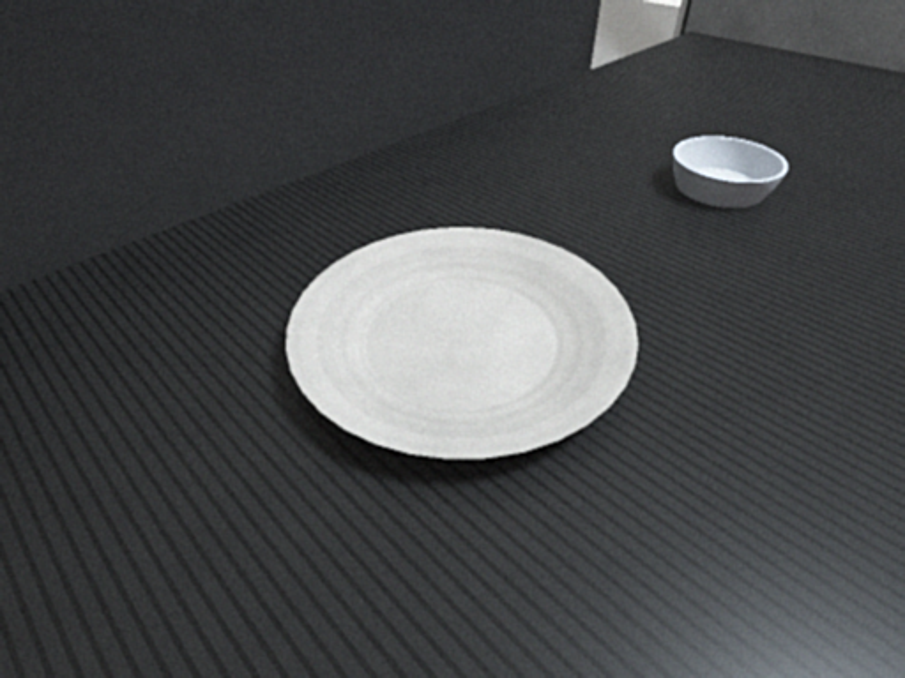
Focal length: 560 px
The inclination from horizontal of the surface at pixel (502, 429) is 23°.
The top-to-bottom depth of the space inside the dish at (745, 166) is 2.8 cm.
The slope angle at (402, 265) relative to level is 23°.
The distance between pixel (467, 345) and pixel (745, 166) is 38.0 cm.
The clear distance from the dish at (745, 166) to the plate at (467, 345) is 17.6 cm.
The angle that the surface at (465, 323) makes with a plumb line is 90°.
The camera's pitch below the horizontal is 42°.
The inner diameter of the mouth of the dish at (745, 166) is 9.3 cm.
